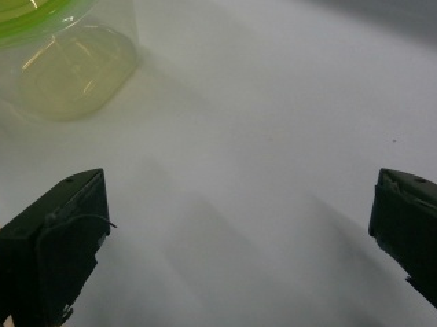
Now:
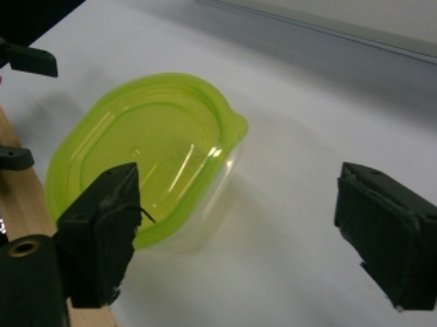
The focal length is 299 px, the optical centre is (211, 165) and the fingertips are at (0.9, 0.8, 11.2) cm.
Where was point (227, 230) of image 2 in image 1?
[126, 96]
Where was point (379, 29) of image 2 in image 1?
out of view
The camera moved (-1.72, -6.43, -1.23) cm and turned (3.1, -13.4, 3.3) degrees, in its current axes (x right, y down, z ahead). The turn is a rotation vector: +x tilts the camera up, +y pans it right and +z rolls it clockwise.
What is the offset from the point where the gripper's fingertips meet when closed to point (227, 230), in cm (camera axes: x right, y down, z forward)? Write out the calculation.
In image 1: (126, 96)
Lens distortion: small
Corrected for the turn = (126, 96) rotated by (-3.1, 13.4, -3.3) degrees = (195, 118)
Parallax in y = 118 - 230 = -112 px
Pixels from centre = 118 - 165 = -47 px
Depth = (focal length * move down - pixels from centre * move ahead) / parallax = (299 * (-6.43) - (-47) * (-1.23)) / (-112) = (-1922.57 - 57.81) / (-112) = -1980.38 / (-112) = 17.7 cm
Right of the camera = (x - centre x) * depth / focal length = (227 - 211) * 17.7 / 299 = 0.9 cm
Down from the camera = (y - centre y) * depth / focal length = (230 - 165) * 17.7 / 299 = 3.8 cm
From the fingertips = (right, down, depth) - fingertips = (0.9, 3.8, 17.7) - (0.9, 0.8, 11.2) = (0.0, 3.0, 6.5) cm
Is that point where the fingertips would close? no
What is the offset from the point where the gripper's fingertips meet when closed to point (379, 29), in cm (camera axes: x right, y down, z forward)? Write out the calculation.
In image 1: out of view, so can't triangulate
Depth ≈ 19.6 cm
Right of the camera = (x - centre x) * depth / focal length = (379 - 211) * 19.6 / 299 = 11.0 cm
Down from the camera = (y - centre y) * depth / focal length = (29 - 165) * 19.6 / 299 = -8.9 cm
From the fingertips = (right, down, depth) - fingertips = (11.0, -8.9, 19.6) - (0.9, 0.8, 11.2) = (10.1, -9.7, 8.4) cm
Is that point where the fingertips would close? no
